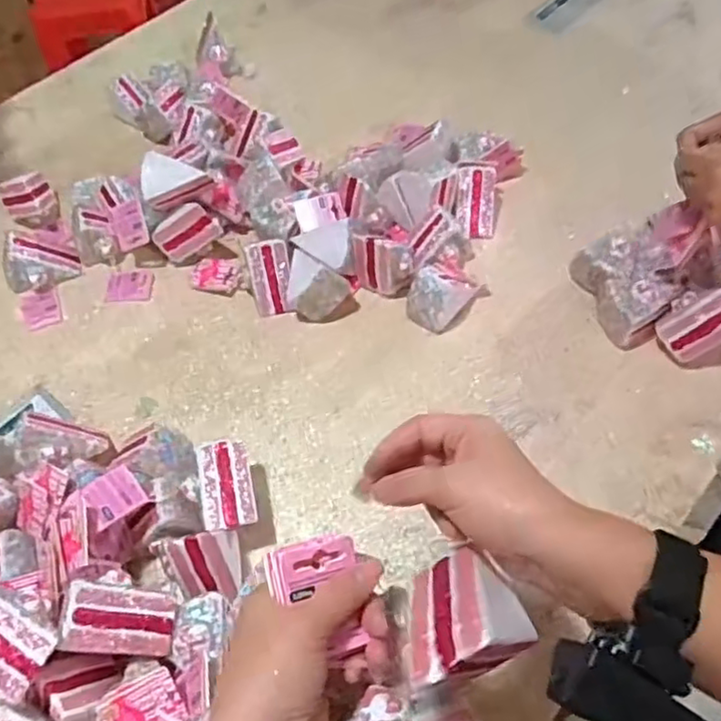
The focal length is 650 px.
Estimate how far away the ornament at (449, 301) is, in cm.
77.3
